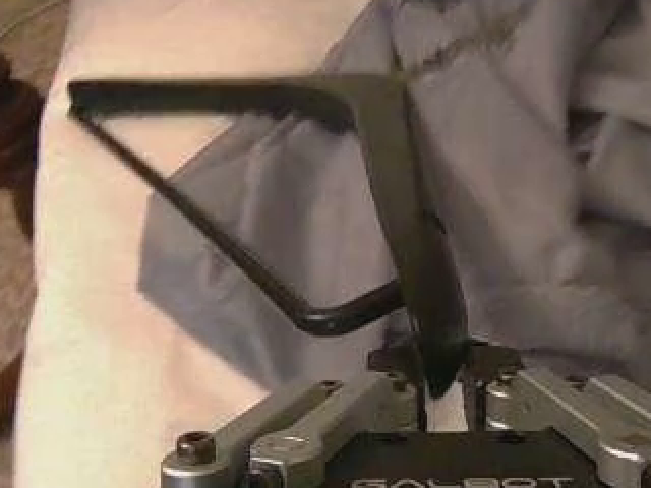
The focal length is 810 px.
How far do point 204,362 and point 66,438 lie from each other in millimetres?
66

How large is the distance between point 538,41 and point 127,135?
0.248 m

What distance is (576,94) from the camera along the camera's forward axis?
38.3 centimetres

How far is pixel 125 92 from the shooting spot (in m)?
0.514

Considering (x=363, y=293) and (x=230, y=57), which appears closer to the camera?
(x=363, y=293)

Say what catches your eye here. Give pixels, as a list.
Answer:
- hanger [352,139]

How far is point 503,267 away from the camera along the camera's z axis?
31.4 cm

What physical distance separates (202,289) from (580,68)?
8.54 inches

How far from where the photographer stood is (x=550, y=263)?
0.306 m

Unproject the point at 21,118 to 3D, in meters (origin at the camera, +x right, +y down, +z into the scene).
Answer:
(-0.295, -0.123, 0.799)

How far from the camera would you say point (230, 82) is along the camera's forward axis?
0.478 m

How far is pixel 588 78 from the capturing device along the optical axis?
0.388 meters

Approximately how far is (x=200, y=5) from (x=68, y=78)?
0.343 feet

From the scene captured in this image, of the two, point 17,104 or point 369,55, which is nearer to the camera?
point 369,55

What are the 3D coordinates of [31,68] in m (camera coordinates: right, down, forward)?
(-0.656, -0.397, 1.830)

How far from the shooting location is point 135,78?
0.524 metres

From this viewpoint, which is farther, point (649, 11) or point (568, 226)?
point (649, 11)

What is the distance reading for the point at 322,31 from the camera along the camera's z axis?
1.679 feet
